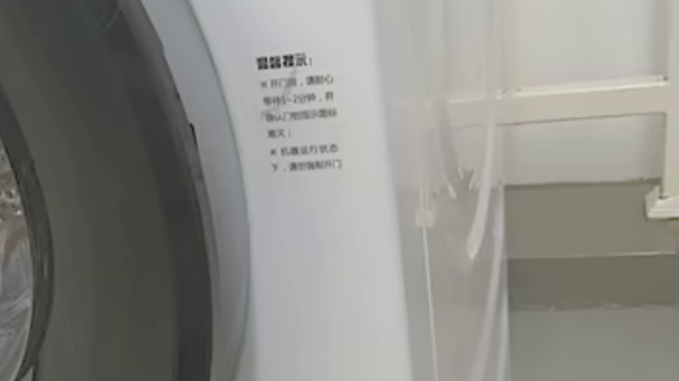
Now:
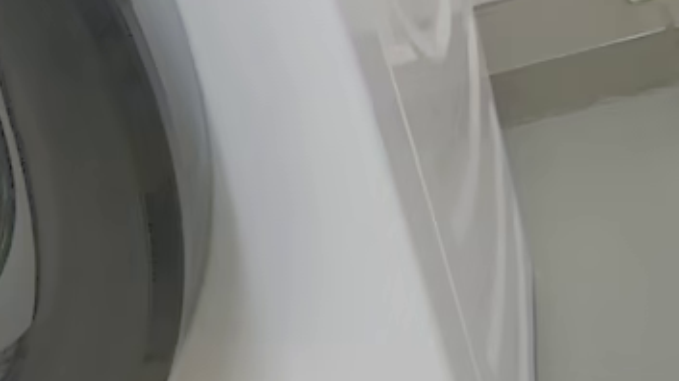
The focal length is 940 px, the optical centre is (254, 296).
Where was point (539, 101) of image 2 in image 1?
[547, 292]
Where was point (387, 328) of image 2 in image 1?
out of view
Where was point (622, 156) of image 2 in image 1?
[614, 364]
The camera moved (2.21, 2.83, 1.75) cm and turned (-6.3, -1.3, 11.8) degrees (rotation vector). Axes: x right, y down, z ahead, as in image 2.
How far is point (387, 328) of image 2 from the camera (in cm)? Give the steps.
Same point in image 1: out of view, so can't triangulate
Depth by eye ≈ 43.3 cm
